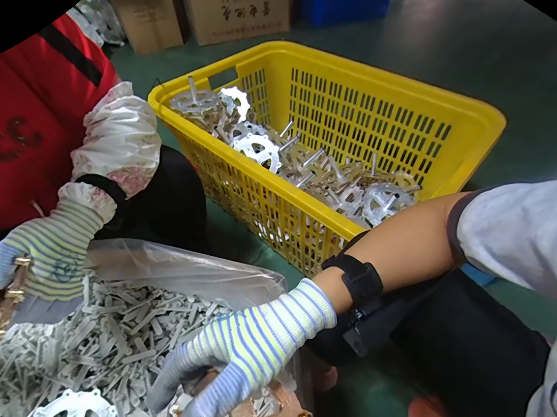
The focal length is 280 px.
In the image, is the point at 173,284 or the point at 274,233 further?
the point at 274,233

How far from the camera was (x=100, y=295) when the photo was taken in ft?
1.671

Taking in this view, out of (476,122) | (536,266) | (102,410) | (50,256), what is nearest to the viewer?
(536,266)

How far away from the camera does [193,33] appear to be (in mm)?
1875

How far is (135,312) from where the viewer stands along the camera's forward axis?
51.5cm

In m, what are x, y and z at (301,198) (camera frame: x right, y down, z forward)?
(0.042, -0.018, 0.513)

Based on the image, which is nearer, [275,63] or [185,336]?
[185,336]

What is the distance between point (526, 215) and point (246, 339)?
25.3 centimetres

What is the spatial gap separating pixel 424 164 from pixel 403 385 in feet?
1.943

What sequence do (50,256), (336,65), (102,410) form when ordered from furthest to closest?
(336,65), (102,410), (50,256)

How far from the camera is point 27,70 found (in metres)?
0.403

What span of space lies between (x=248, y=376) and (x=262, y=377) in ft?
0.036

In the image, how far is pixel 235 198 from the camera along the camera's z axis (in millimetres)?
809

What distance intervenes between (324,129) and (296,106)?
143 mm

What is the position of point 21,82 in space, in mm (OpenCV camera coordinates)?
(-381, -187, 411)

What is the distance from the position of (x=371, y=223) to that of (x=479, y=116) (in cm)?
36.0

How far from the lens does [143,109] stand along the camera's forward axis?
19.48 inches

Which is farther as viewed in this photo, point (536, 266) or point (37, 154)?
point (37, 154)

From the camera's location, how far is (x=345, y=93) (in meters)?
0.880

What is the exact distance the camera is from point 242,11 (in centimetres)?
171.6

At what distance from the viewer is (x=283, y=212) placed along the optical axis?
2.158 ft

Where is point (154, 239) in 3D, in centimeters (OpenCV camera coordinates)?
(-28.9, 7.2, 64.5)

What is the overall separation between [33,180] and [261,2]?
172.1 cm
